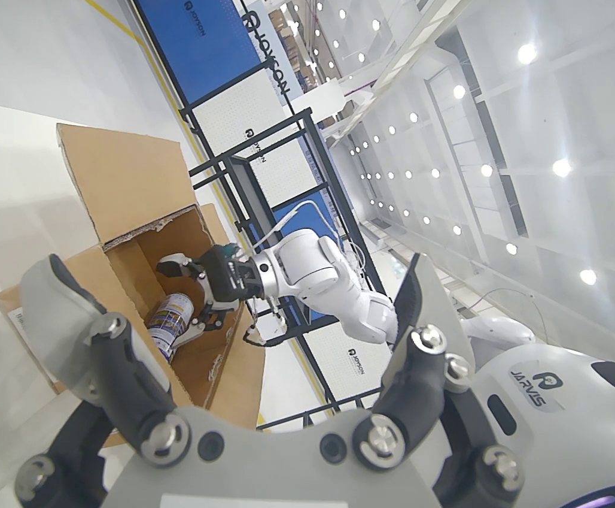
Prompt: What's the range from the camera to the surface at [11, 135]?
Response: About 35 cm.

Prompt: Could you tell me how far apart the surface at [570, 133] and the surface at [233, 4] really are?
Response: They're about 445 cm apart.

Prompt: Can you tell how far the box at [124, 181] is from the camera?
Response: 32 cm or so.

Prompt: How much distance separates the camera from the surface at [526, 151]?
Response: I'd say 440 cm.

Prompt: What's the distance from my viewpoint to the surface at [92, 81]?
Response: Estimated at 163 cm.

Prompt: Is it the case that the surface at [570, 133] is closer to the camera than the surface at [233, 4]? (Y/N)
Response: N

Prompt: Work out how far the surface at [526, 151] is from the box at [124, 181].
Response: I get 554 cm.

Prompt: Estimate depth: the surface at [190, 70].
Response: The depth is 282 cm.

